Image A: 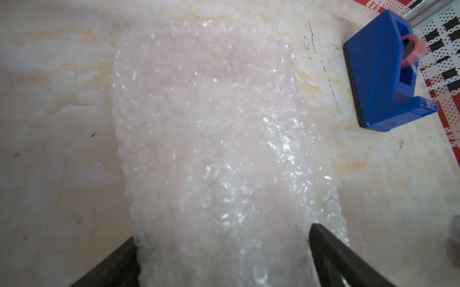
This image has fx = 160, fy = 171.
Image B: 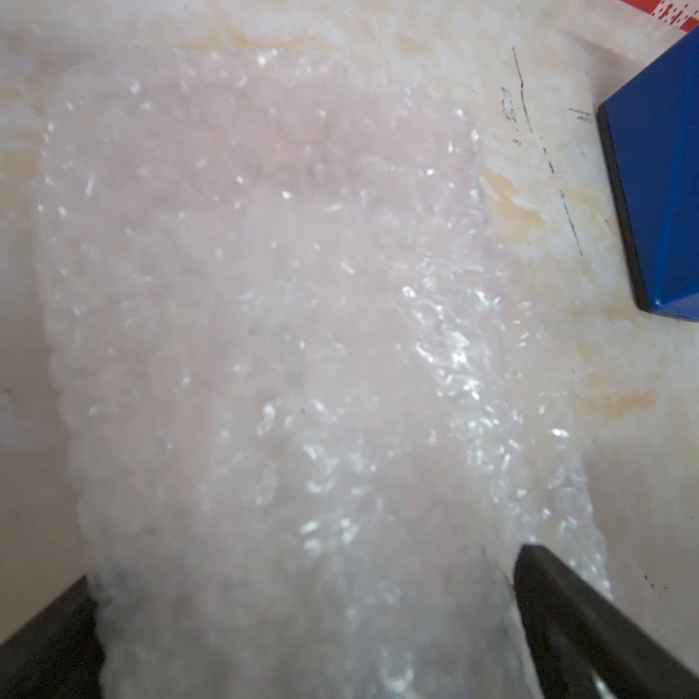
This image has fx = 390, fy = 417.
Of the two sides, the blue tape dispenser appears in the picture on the right.
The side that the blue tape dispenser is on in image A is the right.
